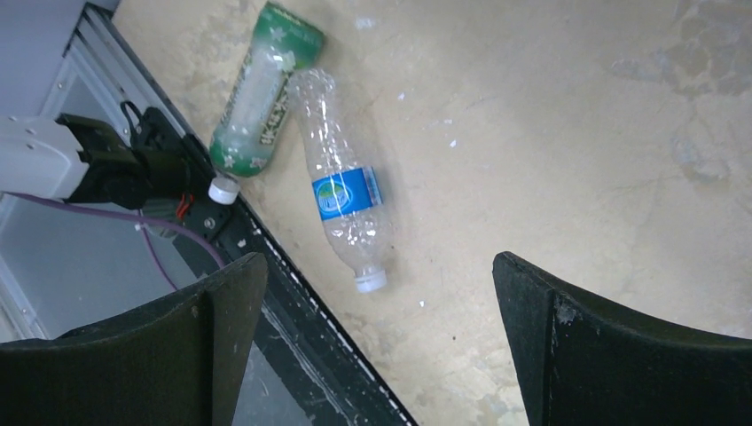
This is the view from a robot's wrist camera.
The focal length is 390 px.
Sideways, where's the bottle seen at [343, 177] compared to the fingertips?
Left: 3.5 cm.
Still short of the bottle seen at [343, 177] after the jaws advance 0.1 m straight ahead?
Yes.
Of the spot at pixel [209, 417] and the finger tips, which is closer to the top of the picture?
The finger tips.
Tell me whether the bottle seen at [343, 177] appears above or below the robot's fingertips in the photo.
Above.
